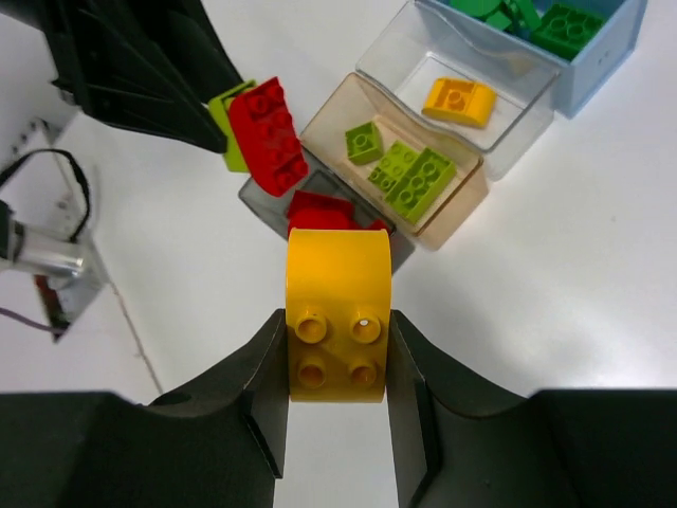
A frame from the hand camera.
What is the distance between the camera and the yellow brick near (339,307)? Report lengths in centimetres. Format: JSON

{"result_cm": 12.3}

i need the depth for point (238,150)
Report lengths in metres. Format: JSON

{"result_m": 0.249}

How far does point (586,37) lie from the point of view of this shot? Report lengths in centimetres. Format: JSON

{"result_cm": 33.8}

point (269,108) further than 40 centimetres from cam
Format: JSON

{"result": false}

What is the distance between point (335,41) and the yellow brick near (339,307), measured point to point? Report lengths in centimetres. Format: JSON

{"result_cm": 45.3}

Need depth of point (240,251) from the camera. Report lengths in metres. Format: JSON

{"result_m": 0.481}

